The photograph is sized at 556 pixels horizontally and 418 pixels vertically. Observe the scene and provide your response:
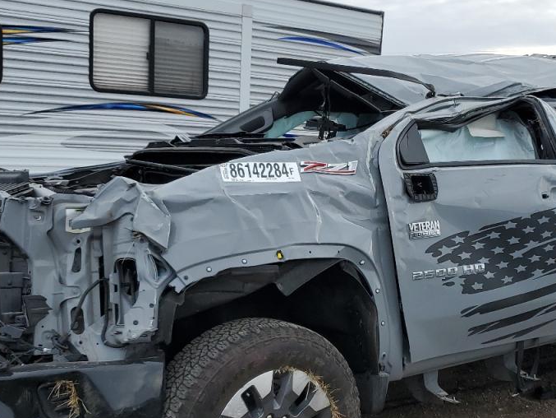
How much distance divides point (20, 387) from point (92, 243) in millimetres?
600

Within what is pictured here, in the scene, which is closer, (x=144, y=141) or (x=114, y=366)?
(x=114, y=366)

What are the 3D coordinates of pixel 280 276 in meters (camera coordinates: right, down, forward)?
(0.01, 0.28, 3.52)

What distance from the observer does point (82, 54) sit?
30.0 feet

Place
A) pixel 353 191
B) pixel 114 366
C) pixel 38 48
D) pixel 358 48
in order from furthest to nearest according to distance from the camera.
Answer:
pixel 358 48 > pixel 38 48 > pixel 353 191 > pixel 114 366

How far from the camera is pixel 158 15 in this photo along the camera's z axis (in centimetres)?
940

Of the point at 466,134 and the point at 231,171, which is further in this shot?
the point at 466,134

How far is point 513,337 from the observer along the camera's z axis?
13.9 ft

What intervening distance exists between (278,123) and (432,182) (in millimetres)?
1828

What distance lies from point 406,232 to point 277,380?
92 cm

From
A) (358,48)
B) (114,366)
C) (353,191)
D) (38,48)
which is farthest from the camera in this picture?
(358,48)

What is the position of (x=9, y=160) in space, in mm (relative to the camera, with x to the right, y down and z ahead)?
(-2737, -486, 8947)

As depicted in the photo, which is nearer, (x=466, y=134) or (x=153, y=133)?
(x=466, y=134)

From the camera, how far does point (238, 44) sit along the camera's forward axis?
9992 millimetres

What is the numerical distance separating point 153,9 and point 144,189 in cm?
653

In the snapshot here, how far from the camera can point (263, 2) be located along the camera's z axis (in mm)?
10123

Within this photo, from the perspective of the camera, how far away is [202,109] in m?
9.82

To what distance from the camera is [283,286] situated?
11.6 feet

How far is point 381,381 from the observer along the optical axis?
12.4 feet

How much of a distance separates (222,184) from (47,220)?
2.35 ft

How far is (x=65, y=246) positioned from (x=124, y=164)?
127 cm

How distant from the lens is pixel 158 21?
9.45m

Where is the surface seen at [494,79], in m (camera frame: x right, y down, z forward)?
(1.29, -0.77, 4.99)
